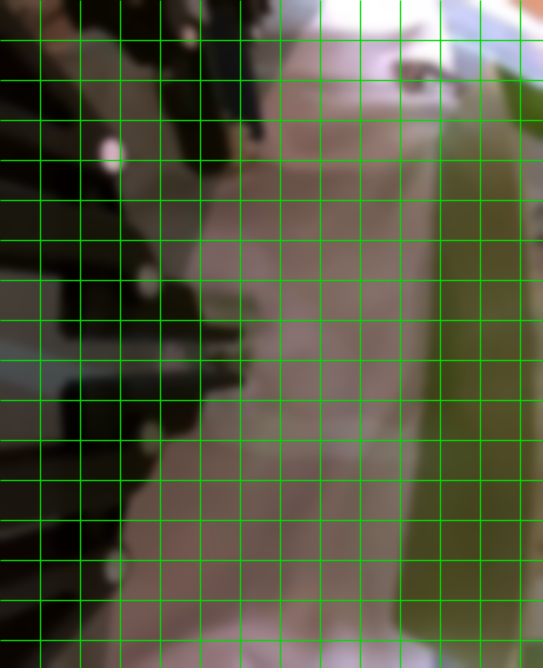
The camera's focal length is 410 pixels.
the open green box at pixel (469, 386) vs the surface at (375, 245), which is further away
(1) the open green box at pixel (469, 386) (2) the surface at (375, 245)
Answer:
2
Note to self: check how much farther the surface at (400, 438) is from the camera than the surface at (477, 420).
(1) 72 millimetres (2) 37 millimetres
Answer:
2
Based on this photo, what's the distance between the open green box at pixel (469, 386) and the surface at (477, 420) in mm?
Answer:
15 millimetres.
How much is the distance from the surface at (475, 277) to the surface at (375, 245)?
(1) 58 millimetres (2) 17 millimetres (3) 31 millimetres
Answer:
1
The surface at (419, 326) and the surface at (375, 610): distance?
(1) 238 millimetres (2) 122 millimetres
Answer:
2
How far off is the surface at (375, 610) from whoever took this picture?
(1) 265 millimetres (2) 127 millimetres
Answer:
2
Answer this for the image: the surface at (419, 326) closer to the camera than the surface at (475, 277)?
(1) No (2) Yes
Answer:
1
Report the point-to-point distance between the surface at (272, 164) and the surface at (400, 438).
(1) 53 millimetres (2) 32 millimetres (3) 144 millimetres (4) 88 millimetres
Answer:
3
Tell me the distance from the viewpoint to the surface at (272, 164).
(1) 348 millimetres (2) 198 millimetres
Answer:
2
